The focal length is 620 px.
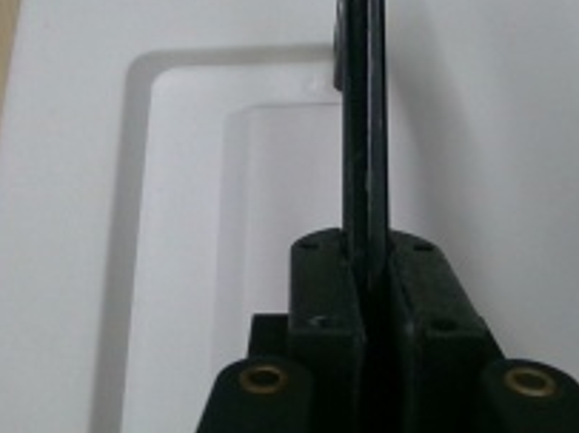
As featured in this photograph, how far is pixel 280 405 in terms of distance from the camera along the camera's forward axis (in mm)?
67

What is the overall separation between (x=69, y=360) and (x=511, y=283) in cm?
10.0

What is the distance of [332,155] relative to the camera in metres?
0.148

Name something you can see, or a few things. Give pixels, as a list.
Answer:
- handle [363, 78]

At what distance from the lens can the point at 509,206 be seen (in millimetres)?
139

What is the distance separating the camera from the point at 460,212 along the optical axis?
0.141 metres

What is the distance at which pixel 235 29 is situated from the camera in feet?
0.534

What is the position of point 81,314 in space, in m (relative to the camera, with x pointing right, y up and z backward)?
(-0.048, -0.023, -0.144)

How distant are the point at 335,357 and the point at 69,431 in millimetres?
85

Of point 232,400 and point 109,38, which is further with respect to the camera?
point 109,38

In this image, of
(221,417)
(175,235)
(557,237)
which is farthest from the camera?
(175,235)

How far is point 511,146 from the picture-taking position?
0.144 metres

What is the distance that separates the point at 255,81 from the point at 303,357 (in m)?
0.102

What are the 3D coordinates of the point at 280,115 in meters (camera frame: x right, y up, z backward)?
(-0.002, 0.025, -0.157)

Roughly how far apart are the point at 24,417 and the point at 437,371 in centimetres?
10.3

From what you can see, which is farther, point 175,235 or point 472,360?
point 175,235

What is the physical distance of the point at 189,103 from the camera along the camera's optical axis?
165 mm

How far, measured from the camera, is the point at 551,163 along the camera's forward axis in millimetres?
140
